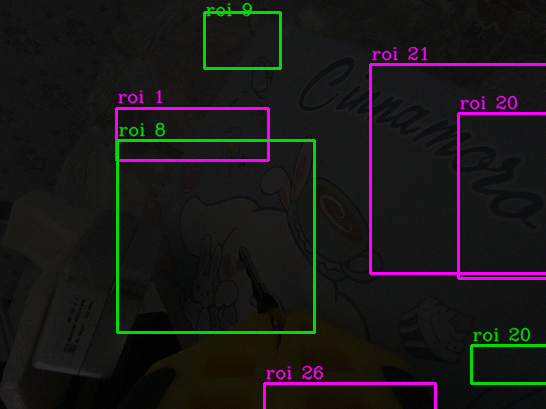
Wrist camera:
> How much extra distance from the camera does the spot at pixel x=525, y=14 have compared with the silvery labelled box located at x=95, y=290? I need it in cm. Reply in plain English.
From the camera, the spot at pixel x=525, y=14 is more distant than the silvery labelled box located at x=95, y=290 by 5.5 cm.
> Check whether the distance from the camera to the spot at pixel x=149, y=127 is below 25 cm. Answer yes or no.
No
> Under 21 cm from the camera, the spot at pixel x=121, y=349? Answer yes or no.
Yes
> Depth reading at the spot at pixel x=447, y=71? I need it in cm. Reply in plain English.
Relative to the camera, the spot at pixel x=447, y=71 sits at a depth of 16.6 cm.
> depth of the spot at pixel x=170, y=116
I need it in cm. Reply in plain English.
The depth of the spot at pixel x=170, y=116 is 34.0 cm.
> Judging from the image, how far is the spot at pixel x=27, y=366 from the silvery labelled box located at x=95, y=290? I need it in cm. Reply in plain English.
Taking depth into account, the spot at pixel x=27, y=366 and the silvery labelled box located at x=95, y=290 are 2.7 cm apart.
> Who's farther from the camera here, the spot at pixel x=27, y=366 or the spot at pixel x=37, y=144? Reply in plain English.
Comparing the spot at pixel x=27, y=366 with the spot at pixel x=37, y=144, the object at greater depth is the spot at pixel x=37, y=144.
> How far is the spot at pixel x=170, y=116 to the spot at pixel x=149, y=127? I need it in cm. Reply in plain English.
Taking depth into account, the spot at pixel x=170, y=116 and the spot at pixel x=149, y=127 are 3.9 cm apart.
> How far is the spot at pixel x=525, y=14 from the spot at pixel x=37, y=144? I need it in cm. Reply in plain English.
distance from the spot at pixel x=525, y=14 to the spot at pixel x=37, y=144 is roughly 65.5 cm
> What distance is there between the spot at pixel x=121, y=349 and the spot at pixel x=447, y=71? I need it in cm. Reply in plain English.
The actual distance between the spot at pixel x=121, y=349 and the spot at pixel x=447, y=71 is close to 18.5 cm.
